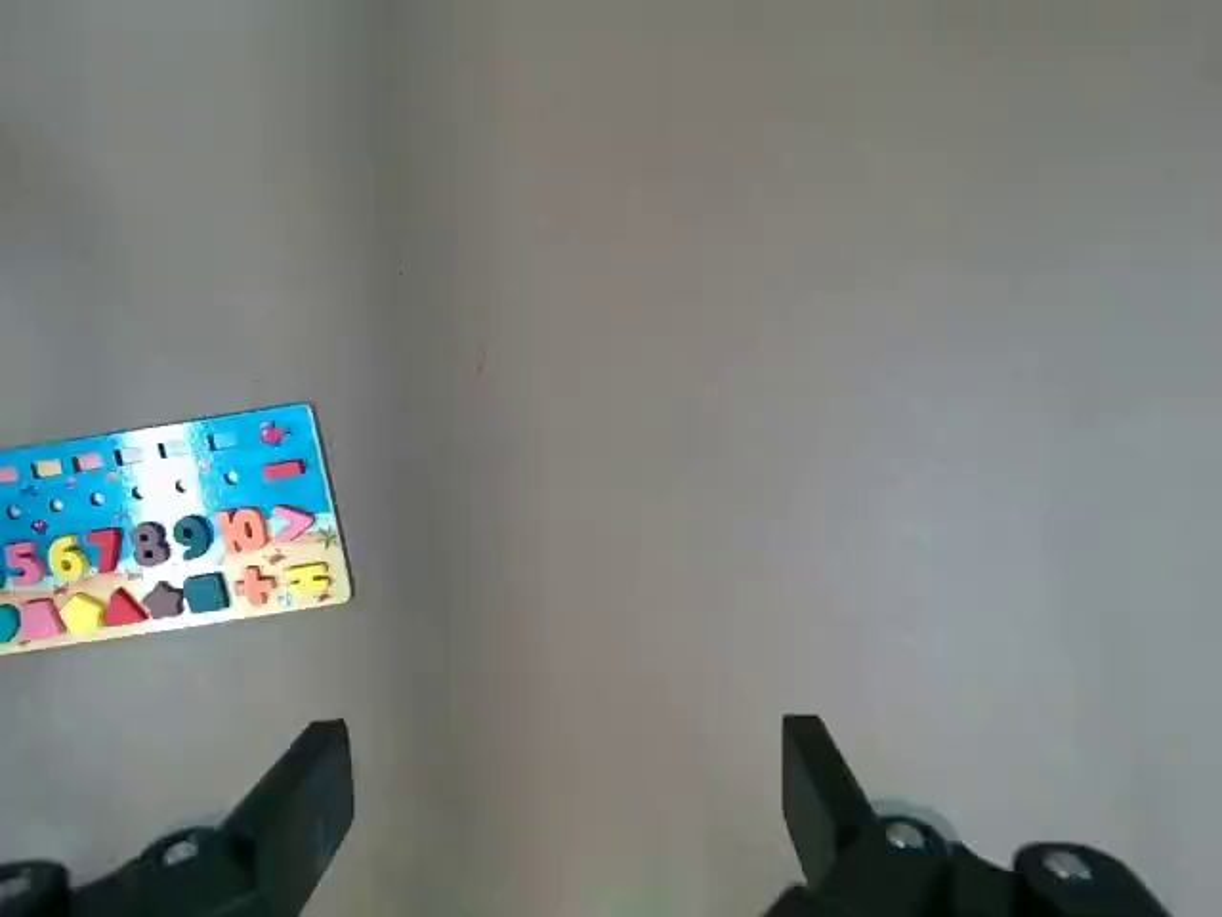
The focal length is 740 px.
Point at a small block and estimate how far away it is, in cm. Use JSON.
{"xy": [205, 591], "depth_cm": 64.7}
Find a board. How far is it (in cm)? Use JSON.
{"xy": [193, 524], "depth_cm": 63.8}
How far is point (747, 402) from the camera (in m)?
0.632
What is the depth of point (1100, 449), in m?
0.638
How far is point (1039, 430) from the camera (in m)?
0.636
